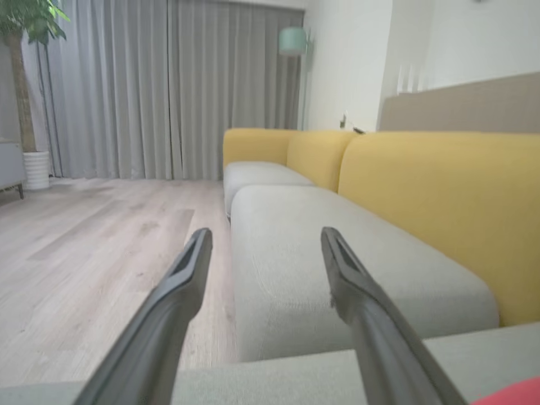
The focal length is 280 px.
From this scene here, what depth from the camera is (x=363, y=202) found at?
1308 mm

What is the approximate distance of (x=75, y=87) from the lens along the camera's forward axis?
2.990 meters

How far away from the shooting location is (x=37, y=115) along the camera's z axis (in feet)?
9.520

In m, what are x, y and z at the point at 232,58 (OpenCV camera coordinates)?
(-0.436, -1.676, 3.237)

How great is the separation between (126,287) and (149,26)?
306.6 cm

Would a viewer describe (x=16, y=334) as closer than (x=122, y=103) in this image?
Yes

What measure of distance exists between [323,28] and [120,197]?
8.090ft

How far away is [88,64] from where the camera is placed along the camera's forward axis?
2.971 metres

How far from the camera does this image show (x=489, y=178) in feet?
2.276

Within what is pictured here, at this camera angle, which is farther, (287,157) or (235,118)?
(235,118)

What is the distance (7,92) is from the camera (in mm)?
2414

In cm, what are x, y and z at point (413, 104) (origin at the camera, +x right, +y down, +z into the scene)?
(74.2, -50.9, 144.7)

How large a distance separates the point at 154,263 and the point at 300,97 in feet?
9.143

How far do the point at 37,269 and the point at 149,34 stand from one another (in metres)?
2.847

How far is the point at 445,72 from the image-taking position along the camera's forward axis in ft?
5.079

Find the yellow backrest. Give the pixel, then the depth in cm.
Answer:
(467, 214), 74.3 cm

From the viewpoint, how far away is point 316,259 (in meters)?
0.638

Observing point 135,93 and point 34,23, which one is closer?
point 34,23
